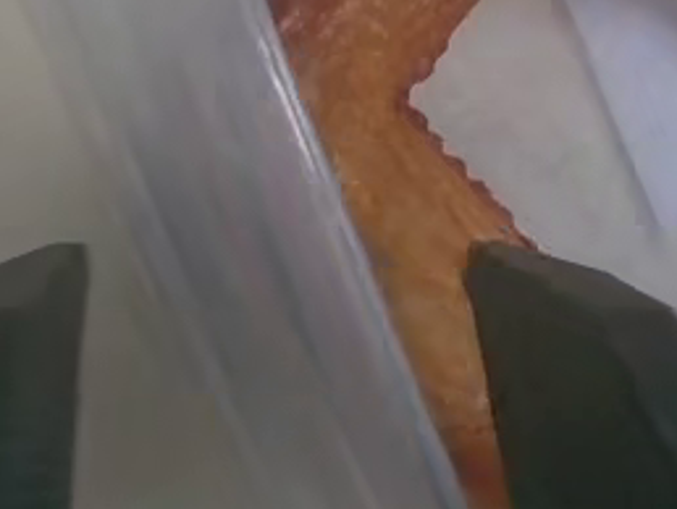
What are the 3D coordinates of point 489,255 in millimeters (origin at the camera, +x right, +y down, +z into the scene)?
(14, 0, 101)

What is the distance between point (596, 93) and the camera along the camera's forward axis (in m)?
0.158

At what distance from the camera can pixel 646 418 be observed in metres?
0.070

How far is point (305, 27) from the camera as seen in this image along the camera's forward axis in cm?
12.4

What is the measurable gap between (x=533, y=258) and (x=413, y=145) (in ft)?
0.116

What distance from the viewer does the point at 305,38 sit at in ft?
0.405

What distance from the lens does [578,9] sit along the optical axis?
0.514 ft

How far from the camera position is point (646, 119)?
6.37 inches

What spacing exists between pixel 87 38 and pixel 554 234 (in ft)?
0.239

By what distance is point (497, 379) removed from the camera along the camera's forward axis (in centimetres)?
9.6

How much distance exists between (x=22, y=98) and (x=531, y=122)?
7.3 centimetres

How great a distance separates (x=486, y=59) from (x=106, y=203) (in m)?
0.059

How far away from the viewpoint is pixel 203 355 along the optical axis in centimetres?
12.8

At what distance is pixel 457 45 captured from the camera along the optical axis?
148 mm

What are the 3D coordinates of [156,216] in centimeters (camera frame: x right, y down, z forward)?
(-2.3, -0.5, 12.8)

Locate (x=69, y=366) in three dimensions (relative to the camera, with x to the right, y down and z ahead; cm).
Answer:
(-2.3, 0.9, 8.6)
